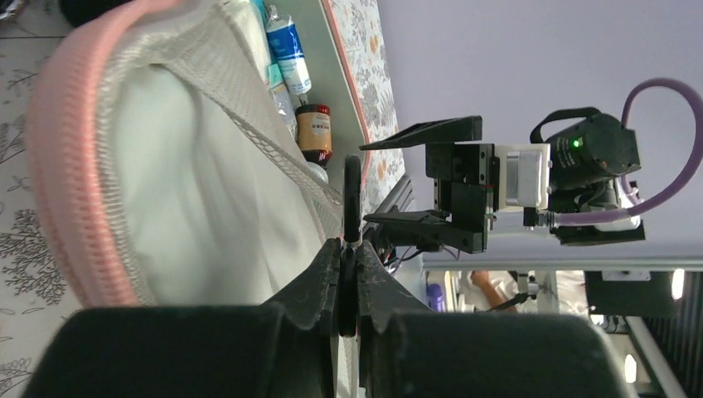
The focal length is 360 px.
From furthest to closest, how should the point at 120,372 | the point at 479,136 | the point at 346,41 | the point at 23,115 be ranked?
the point at 346,41 → the point at 479,136 → the point at 23,115 → the point at 120,372

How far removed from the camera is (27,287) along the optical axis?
0.200 metres

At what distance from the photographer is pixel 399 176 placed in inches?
38.69

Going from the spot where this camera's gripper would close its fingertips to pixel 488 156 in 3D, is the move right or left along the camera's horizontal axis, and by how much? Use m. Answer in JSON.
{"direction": "right", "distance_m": 0.122}

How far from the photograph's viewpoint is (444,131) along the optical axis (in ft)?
1.079

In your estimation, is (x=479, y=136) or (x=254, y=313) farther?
(x=479, y=136)

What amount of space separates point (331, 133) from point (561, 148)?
0.305 meters

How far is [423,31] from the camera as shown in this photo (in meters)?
0.919

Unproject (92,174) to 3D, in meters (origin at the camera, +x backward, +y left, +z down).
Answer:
(-0.098, 0.072, -0.008)

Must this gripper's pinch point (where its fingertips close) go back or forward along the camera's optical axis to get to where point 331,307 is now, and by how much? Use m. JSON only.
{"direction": "back", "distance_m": 0.068}

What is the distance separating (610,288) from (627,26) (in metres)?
0.699

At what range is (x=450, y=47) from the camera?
0.913 metres

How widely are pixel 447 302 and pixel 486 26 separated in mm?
832

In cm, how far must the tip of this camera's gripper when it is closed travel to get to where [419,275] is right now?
99.5

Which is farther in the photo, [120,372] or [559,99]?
[559,99]

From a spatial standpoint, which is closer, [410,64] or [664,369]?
[410,64]

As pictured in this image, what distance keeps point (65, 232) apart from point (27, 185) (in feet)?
0.502

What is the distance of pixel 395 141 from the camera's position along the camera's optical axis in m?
0.354

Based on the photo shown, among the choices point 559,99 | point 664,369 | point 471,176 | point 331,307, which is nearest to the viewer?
point 331,307

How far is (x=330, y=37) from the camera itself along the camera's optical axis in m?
0.453

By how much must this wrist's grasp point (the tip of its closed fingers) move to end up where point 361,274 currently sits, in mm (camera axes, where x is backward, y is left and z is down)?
(45, -5, 2)

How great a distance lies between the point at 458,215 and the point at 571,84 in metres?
0.723

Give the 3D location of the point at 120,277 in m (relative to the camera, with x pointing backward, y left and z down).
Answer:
(-0.103, 0.068, 0.022)

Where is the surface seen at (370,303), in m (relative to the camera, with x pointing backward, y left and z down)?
(-0.081, -0.004, 0.023)

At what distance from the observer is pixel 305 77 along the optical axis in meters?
0.466

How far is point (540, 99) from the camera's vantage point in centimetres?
89.0

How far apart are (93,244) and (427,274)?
1.148m
